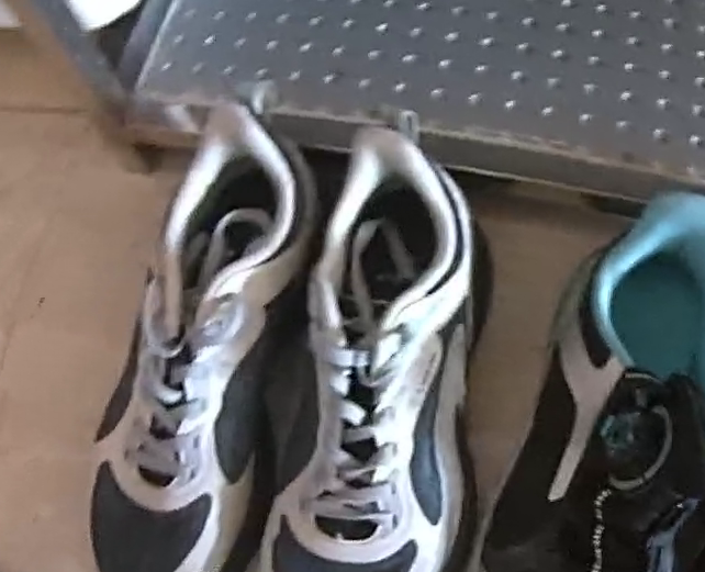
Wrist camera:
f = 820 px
What's the depth to the white-and-navy sneakers at pixel (294, 392) in centimetres? -> About 41.0 centimetres
How much distance separates the camera from pixel (70, 320) in centimetres? -> About 48.7 centimetres
Could you estimate how far pixel (123, 157) is from the camera in centimetres? -> About 50.4 centimetres
Please tell me the depth of pixel (404, 118) as seen from the camera. (Unit: centimetres) -> About 43.7 centimetres
What's the depth of pixel (131, 391) in this frame in centimetres? -> About 40.2 centimetres
What's nearer the camera in this picture, pixel (21, 295) or pixel (246, 92)? -> Pixel (246, 92)
Can you tell how far pixel (355, 279) is from the camera in centimetres? -> About 38.3 centimetres
Distance of pixel (123, 157) relative to pixel (131, 391) in centimetres? -> About 17.1 centimetres
